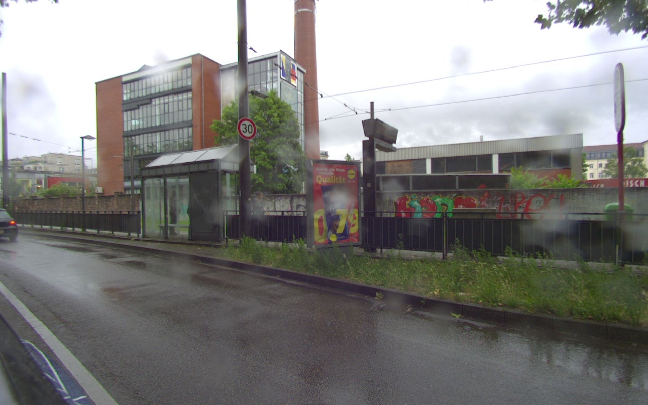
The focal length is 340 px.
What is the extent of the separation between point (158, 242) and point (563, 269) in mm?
11538

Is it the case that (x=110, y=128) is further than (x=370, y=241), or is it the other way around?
(x=110, y=128)

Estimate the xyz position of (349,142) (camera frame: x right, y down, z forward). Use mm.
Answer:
(665, -1255, 7434)

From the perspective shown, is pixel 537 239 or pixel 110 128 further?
pixel 110 128

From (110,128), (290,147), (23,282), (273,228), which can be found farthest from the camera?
(110,128)

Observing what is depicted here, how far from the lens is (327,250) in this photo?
699cm

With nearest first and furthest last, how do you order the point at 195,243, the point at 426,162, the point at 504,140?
the point at 195,243 < the point at 504,140 < the point at 426,162

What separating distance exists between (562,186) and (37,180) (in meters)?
79.8

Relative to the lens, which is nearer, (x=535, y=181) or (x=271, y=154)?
(x=535, y=181)

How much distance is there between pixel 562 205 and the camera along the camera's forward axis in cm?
1518

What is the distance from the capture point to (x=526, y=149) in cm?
2040

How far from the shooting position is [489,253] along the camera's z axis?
659 centimetres

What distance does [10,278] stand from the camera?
7.20 meters

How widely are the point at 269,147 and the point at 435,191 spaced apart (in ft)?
61.6

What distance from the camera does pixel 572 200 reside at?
49.8 ft

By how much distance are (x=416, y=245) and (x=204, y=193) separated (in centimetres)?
683

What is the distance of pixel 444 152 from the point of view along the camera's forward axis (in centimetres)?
2245

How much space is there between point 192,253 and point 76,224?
1086 centimetres

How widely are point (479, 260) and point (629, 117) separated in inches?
134

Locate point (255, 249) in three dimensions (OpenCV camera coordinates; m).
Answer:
(-1.51, 1.11, 8.05)

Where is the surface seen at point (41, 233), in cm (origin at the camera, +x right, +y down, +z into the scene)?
(-1528, 169, 1851)

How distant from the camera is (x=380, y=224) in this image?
7903 mm

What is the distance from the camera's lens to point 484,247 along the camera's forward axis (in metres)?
6.75
